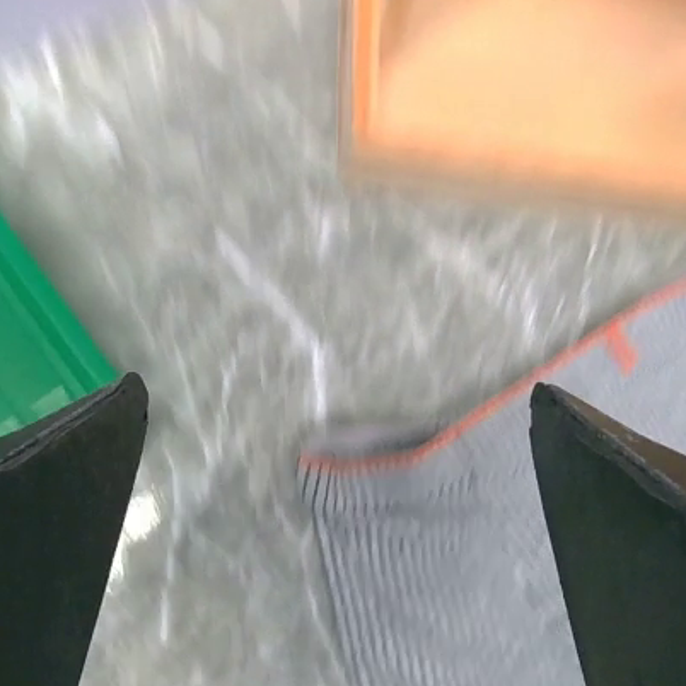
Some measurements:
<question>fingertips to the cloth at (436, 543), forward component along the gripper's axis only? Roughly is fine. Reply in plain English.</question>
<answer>Ignoring sideways offset, the cloth at (436, 543) is ahead of the fingertips along the tool axis by 7 centimeters.</answer>
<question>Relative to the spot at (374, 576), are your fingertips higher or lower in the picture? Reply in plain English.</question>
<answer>The fingertips are higher in the picture.</answer>
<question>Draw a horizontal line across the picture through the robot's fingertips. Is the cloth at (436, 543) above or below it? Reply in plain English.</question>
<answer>In the picture, the cloth at (436, 543) is below the robot's fingertips.</answer>
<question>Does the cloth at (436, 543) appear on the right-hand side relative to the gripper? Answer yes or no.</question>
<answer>Yes</answer>
